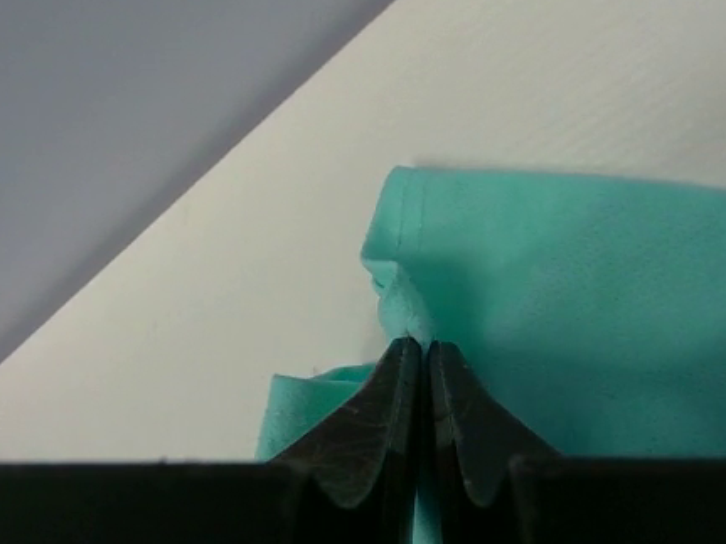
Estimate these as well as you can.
The extra depth of the spot at pixel x=248, y=4 over the spot at pixel x=570, y=76 is 54mm.
From the spot at pixel x=214, y=49 to the spot at pixel x=248, y=4 it is 22mm.
Between the spot at pixel x=386, y=209 and the spot at pixel x=214, y=49, the one that lies farther from the camera is the spot at pixel x=214, y=49.
Comparing the spot at pixel x=112, y=147 and the spot at pixel x=51, y=394, the smaller distance from the camera belongs to the spot at pixel x=112, y=147.
